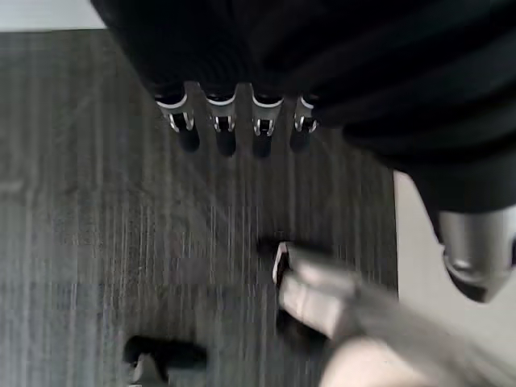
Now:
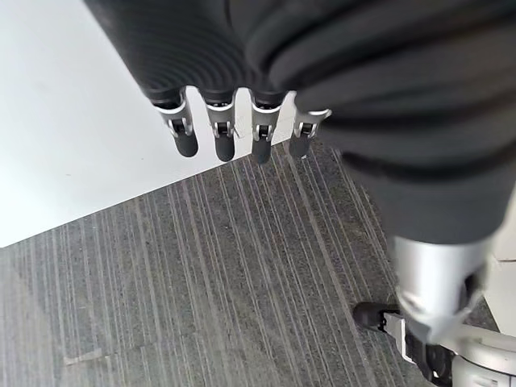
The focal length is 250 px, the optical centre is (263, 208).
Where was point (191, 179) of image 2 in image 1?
hidden
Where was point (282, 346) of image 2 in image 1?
[227, 224]
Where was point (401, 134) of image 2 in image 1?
on the gripper
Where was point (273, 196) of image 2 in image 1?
hidden
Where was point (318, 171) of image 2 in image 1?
hidden
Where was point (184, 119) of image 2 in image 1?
on the gripper
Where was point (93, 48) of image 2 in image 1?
out of view
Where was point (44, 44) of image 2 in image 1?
out of view
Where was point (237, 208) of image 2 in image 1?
hidden
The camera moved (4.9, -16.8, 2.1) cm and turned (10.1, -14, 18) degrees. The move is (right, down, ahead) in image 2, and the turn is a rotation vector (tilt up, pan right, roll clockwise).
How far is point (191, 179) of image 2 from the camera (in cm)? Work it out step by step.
In image 1: hidden, so can't triangulate
Depth ≈ 71.4 cm
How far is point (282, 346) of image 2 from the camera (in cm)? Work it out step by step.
In image 1: (227, 224)
Lens distortion: small
Corrected for the turn = (227, 224) rotated by (-10.1, 14, -18) degrees = (301, 270)
Disparity in y = 270 − 346 = -76 px
Pixels from centre = 270 − 208 = 62 px
Depth = (focal length × move down − pixels from centre × move ahead) ÷ disparity = (250 × (-16.8) − 62 × 2.1) ÷ (-76) = (-4200 − 130.2) ÷ (-76) = -4330.2 ÷ (-76) = 57.0 cm
